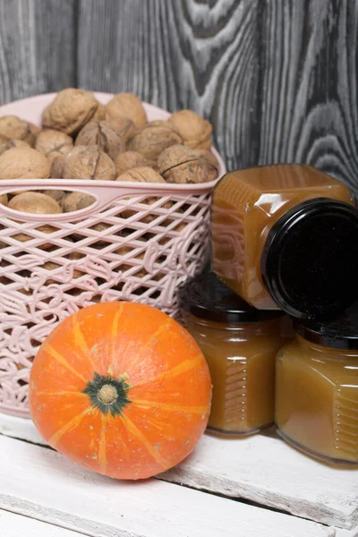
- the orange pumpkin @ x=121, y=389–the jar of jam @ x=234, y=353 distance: 10 cm.
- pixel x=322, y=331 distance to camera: 69 cm.
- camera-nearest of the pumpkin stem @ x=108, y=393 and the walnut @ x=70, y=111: The pumpkin stem.
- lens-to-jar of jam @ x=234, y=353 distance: 73 cm.
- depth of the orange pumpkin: 67 cm.
